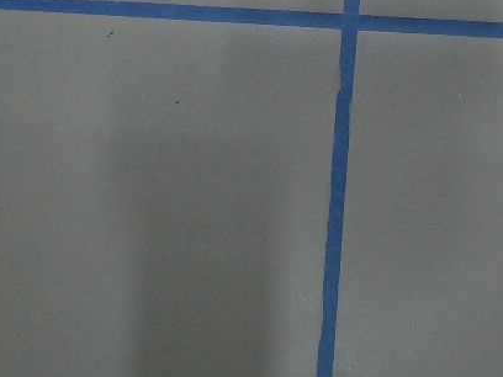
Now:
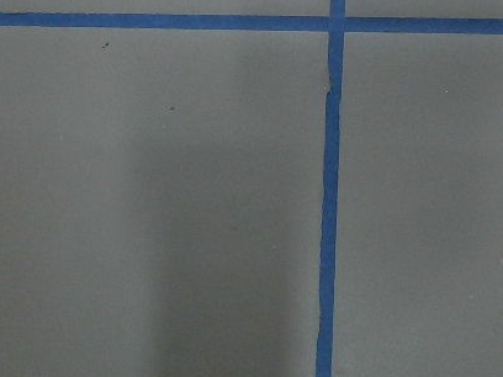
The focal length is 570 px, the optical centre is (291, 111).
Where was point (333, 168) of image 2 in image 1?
[341, 168]
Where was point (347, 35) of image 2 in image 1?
[360, 33]
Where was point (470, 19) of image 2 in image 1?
[486, 22]
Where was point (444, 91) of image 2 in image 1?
[457, 95]
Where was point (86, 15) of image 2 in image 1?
[91, 2]
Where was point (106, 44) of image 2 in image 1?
[111, 33]
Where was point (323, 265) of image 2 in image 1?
[328, 267]
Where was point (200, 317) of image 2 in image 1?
[200, 315]
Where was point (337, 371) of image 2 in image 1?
[338, 374]
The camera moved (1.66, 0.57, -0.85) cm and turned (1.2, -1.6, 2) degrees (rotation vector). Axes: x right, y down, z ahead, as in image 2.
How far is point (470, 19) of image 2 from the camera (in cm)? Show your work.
In image 1: (486, 22)
Lens distortion: small
With the camera's turn undone = (486, 22) rotated by (-1.2, 1.6, -2) degrees = (500, 26)
Disparity in x = 500 − 470 = 30 px
Pixels from centre = 500 − 291 = 209 px
Depth = (focal length × move right − pixels from centre × move ahead) / disparity = (570 × 1.66 − 209 × (-0.85)) / 30 = (946.2 − (-177.65)) / 30 = 1123.85 / 30 = 37.5 cm
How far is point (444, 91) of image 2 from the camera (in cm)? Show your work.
In image 1: (457, 95)
Lens distortion: small
With the camera's turn undone = (457, 95) rotated by (-1.2, 1.6, -2) degrees = (474, 101)
Disparity in x = 474 − 444 = 30 px
Pixels from centre = 474 − 291 = 183 px
Depth = (focal length × move right − pixels from centre × move ahead) / disparity = (570 × 1.66 − 183 × (-0.85)) / 30 = (946.2 − (-155.55)) / 30 = 1101.75 / 30 = 36.7 cm
